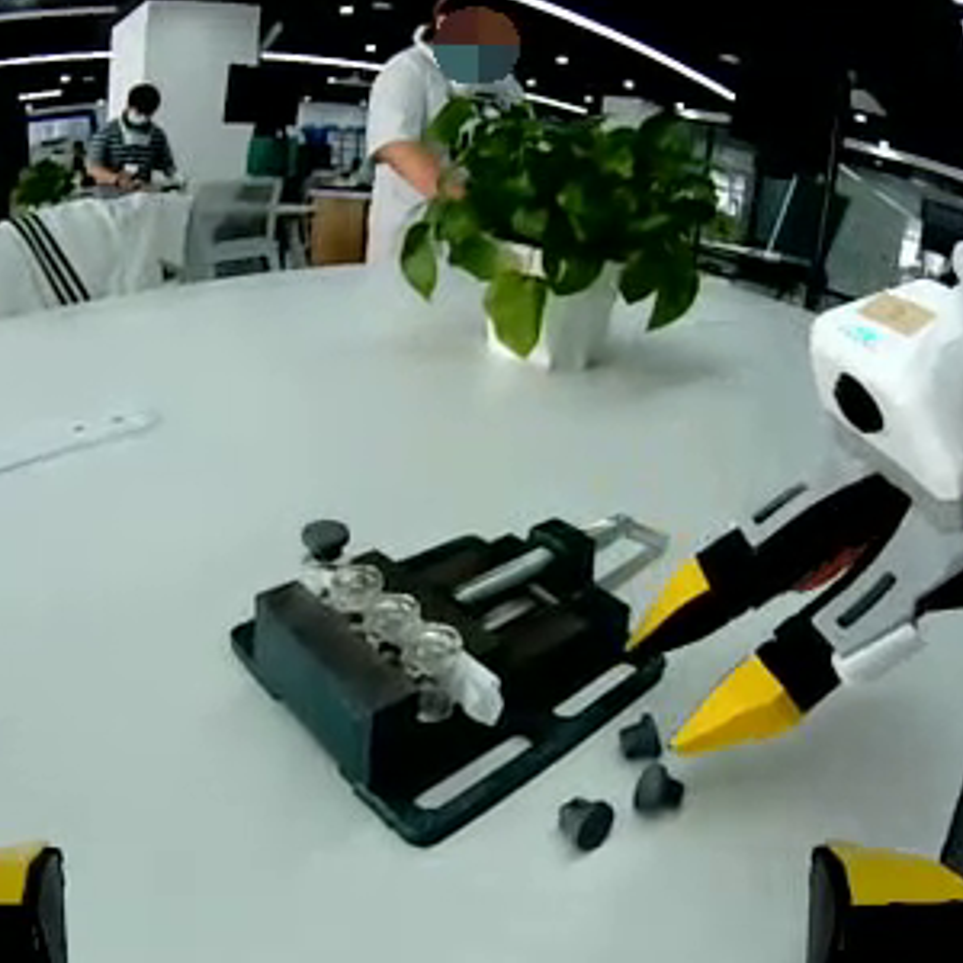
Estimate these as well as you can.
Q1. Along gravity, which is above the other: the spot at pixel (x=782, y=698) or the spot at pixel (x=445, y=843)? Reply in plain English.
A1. Of the spot at pixel (x=782, y=698) and the spot at pixel (x=445, y=843), the spot at pixel (x=782, y=698) is higher.

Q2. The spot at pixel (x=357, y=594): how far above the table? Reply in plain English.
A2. Measured up from the table, the spot at pixel (x=357, y=594) is at 0.050 meters.

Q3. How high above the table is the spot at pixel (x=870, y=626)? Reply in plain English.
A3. The spot at pixel (x=870, y=626) is 0.085 meters above the table.

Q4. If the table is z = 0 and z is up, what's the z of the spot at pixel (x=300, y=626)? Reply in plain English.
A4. Measured up from the table, the spot at pixel (x=300, y=626) is at 0.043 meters.

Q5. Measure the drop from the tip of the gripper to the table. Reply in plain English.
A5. The fingertips are 0.085 meters off the table.

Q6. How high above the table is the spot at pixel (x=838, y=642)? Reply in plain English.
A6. The spot at pixel (x=838, y=642) is 0.076 meters above the table.

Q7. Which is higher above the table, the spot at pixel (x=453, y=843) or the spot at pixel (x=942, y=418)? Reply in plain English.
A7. The one that's higher is the spot at pixel (x=942, y=418).

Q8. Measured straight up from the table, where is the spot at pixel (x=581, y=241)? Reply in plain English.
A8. Measured up from the table, the spot at pixel (x=581, y=241) is at 0.146 meters.

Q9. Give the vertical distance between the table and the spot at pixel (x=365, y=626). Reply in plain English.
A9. Measured up from the table, the spot at pixel (x=365, y=626) is at 0.046 meters.

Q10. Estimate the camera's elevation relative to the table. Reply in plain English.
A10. The lens's height over the table is 0.197 meters.

